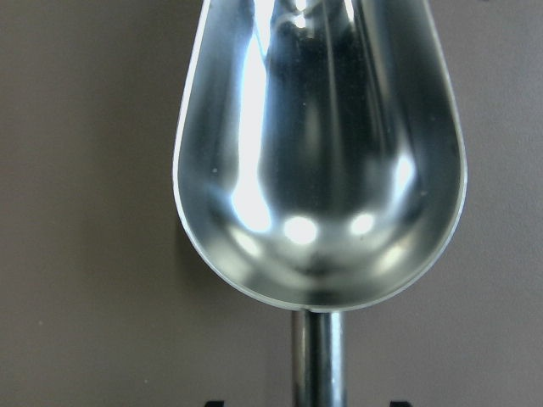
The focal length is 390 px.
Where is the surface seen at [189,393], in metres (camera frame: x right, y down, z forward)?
(-0.039, 0.089, 0.183)

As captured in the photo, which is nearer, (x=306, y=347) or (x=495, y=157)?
(x=306, y=347)

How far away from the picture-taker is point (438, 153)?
15.2 cm

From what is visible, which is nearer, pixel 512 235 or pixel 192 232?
pixel 192 232

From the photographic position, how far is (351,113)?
0.161m

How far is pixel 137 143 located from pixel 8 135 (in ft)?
0.194

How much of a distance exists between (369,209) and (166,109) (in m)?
0.098

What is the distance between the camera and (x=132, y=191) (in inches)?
7.00

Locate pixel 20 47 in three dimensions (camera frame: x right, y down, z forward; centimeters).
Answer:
(-11.3, -7.0, 17.5)

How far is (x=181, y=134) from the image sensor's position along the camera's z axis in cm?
15.0

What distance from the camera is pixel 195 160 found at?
0.496 ft

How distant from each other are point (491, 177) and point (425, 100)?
48 millimetres

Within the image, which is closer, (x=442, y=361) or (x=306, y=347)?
(x=306, y=347)

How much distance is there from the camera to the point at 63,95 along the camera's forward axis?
6.92 inches

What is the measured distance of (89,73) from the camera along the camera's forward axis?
0.175 metres

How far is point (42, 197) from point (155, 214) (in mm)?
53

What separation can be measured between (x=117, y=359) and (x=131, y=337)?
13mm

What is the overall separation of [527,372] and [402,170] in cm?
11.4

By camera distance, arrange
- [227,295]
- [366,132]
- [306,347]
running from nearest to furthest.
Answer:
[306,347] < [366,132] < [227,295]

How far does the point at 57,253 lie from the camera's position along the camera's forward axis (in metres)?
0.181

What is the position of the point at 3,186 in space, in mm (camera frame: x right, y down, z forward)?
(-123, -7, 180)

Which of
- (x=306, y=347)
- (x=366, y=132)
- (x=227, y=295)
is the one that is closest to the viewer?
(x=306, y=347)

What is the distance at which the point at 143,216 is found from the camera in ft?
0.586
